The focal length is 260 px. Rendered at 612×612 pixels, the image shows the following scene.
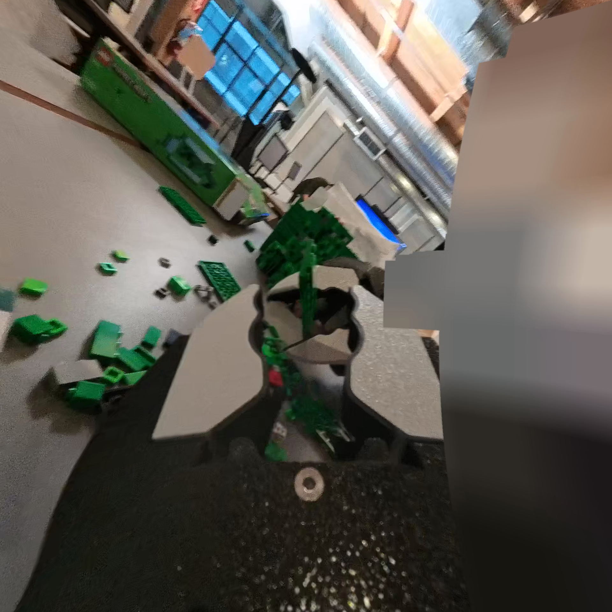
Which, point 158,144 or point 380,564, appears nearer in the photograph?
point 380,564

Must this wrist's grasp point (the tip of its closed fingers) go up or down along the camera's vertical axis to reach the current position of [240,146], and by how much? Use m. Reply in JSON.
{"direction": "up", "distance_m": 1.173}

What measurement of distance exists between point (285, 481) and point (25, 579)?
90 millimetres

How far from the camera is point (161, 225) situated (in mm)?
283

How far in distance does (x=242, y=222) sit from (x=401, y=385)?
47.5cm

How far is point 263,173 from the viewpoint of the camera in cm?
428.0

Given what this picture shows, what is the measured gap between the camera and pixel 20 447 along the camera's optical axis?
3.54 inches

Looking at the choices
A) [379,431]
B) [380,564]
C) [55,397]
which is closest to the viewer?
[380,564]

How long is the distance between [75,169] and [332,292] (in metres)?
0.260

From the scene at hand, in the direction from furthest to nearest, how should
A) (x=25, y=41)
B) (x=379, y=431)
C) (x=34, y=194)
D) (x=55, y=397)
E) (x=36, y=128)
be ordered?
(x=25, y=41) > (x=36, y=128) > (x=34, y=194) > (x=55, y=397) > (x=379, y=431)

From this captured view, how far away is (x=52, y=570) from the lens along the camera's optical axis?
0.042m

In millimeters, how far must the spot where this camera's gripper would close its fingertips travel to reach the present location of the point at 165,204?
286

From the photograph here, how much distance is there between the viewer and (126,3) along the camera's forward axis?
93.90 inches

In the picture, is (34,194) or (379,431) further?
(34,194)

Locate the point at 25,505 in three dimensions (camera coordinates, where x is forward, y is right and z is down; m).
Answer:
(0.082, -0.089, 0.064)

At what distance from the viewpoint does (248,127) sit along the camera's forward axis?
189.1cm

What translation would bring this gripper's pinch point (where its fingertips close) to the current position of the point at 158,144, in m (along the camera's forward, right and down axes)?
(0.283, -0.246, -0.260)

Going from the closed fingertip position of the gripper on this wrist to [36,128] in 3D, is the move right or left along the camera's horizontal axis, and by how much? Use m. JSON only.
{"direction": "left", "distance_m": 0.247}

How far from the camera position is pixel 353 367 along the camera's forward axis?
8.0 cm

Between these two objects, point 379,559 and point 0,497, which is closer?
point 379,559

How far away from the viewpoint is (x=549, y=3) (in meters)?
1.914

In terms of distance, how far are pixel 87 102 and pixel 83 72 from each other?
0.070 m

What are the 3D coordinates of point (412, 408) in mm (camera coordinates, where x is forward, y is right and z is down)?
(68, 28, 27)

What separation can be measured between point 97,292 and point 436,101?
565.0 centimetres

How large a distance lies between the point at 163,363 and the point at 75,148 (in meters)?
0.316

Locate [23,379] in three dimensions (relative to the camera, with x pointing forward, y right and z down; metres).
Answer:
(0.104, -0.114, 0.029)

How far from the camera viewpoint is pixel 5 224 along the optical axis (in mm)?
145
